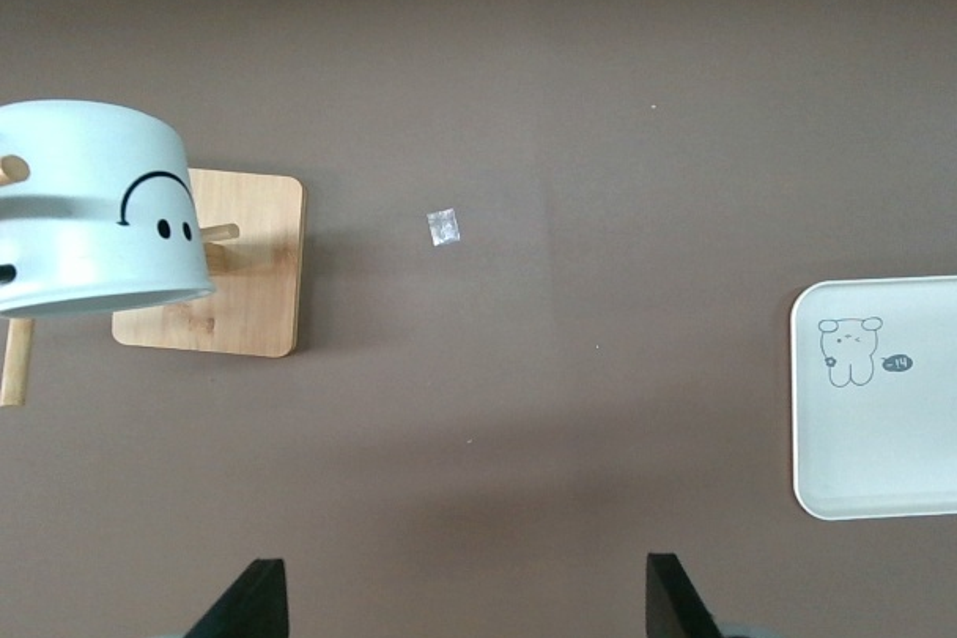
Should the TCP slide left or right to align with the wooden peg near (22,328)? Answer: left
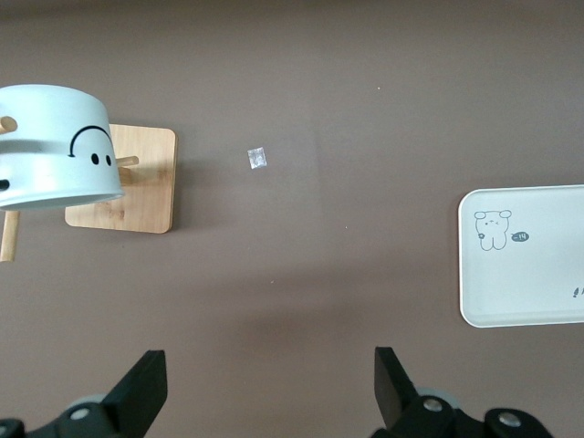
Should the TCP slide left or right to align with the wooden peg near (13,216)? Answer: left
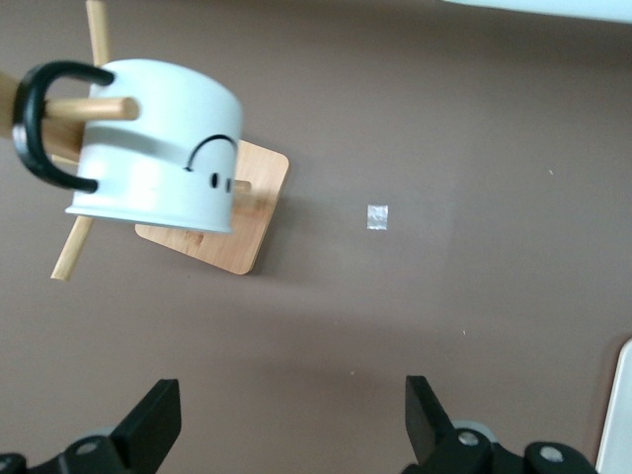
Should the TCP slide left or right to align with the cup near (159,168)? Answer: left
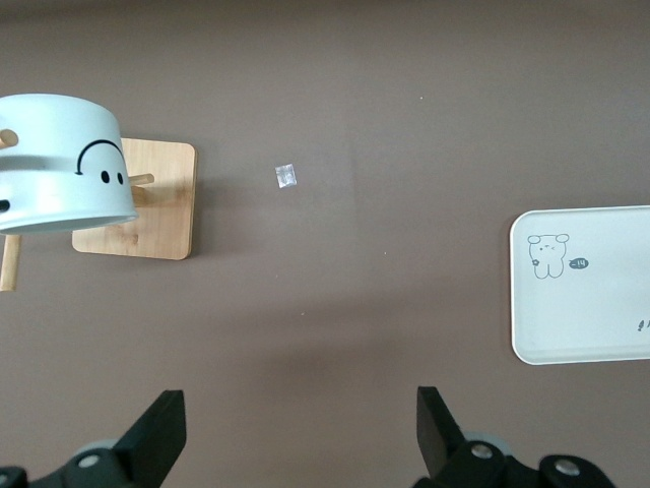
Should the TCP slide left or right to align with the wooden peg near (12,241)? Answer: left
